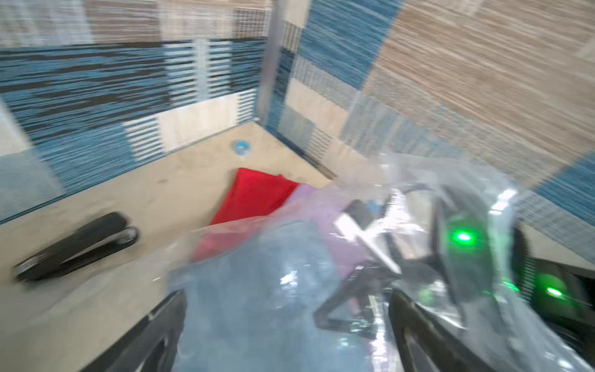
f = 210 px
[request] How far to the left or right of where the gripper is pointing is the black stapler seen at column 106, row 235?
[a] left 30 cm
[b] right 30 cm
[reply] a
[request] Tell me how much farther the gripper must advance to line up with the black stapler seen at column 106, row 235.
[a] 5 cm
[b] 10 cm
[c] 2 cm
[d] 21 cm
[reply] d
